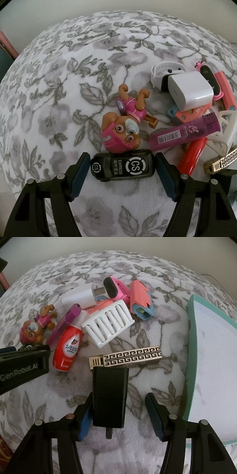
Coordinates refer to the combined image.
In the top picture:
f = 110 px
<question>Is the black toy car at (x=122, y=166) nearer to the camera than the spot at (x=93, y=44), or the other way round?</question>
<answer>Should be the black toy car at (x=122, y=166).</answer>
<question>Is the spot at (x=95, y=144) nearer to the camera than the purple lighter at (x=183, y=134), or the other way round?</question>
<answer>Should be the purple lighter at (x=183, y=134).</answer>
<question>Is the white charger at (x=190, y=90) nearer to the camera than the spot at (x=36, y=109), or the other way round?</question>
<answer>Should be the white charger at (x=190, y=90).</answer>
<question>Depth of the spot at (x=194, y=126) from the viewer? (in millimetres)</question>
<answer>The depth is 88 millimetres.</answer>
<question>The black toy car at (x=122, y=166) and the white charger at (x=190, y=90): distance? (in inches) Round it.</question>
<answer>Estimated: 4 inches.</answer>
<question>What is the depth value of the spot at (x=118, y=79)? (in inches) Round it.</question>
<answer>Looks like 6 inches.</answer>
